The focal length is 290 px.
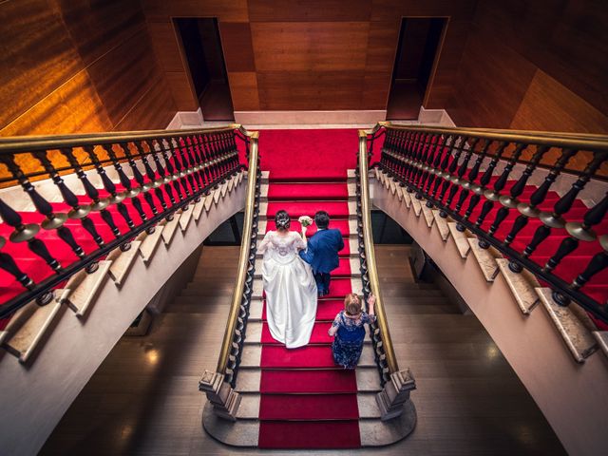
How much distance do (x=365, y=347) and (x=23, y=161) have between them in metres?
4.24

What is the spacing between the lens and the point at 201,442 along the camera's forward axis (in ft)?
11.8

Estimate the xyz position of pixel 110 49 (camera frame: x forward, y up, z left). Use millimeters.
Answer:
(4316, 2663, 2890)

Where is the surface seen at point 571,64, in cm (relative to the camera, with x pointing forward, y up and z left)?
(335, 190, -311)

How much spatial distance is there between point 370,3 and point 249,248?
4946mm

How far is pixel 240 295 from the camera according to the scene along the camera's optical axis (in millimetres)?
3480

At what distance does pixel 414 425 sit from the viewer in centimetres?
341

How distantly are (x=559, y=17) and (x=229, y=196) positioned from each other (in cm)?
486

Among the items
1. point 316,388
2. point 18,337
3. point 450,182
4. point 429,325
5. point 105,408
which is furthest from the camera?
point 429,325

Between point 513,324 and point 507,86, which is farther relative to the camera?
point 507,86

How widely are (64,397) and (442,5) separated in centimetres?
732

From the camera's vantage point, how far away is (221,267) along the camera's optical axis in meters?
7.56

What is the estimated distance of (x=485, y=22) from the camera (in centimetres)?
497

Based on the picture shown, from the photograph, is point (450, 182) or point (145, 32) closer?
point (450, 182)

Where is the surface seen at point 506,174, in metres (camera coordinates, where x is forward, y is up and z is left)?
(2.02, 0.38, -1.42)

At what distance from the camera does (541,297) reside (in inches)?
67.5

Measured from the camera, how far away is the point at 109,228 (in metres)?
2.43

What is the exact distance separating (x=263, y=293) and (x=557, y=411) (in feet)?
9.92

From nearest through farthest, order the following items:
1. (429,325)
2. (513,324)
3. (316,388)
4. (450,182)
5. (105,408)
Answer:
1. (513,324)
2. (450,182)
3. (316,388)
4. (105,408)
5. (429,325)

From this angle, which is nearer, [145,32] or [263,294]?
[263,294]

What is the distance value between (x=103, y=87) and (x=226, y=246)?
4.96m

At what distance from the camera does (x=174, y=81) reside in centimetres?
609

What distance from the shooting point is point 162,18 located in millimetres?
5367
